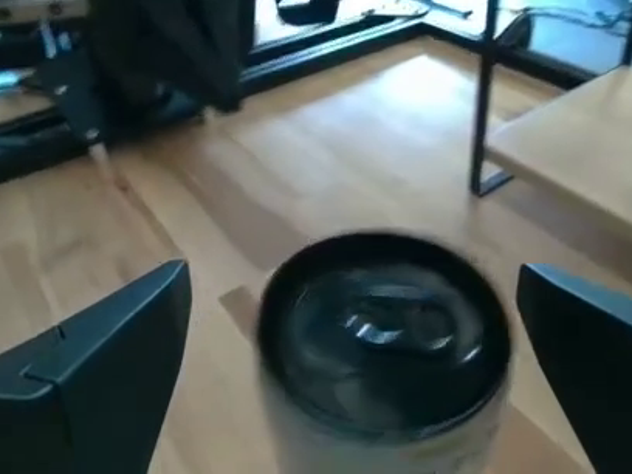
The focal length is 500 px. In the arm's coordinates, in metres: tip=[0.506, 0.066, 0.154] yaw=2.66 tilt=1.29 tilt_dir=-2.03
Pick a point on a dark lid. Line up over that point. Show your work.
Dark lid: at (383, 329)
Going straight down, the gripper lands at: (368, 291)
Gap right in the image ≈ 0.002 m
Gap up in the image ≈ -0.010 m
Image right, in the arm's axes = (cos(yaw), sin(yaw)) = (cos(2.66), sin(2.66)) = (-0.886, 0.463)
Image up, in the arm's axes = (-sin(yaw), cos(yaw)) = (-0.463, -0.886)
Move = gap right · image right + gap up · image up = 0.002 · (-0.886, 0.463) + (-0.010) · (-0.463, -0.886) = (0.003, 0.010) m
Target = tip + move = (0.506, 0.066) + (0.003, 0.010) = (0.509, 0.076) m
Distance to move = √(0.003² + 0.010²) = 0.010 m
Lined up before moving (within 0.02 m)? 0.010 < 0.02, so yes
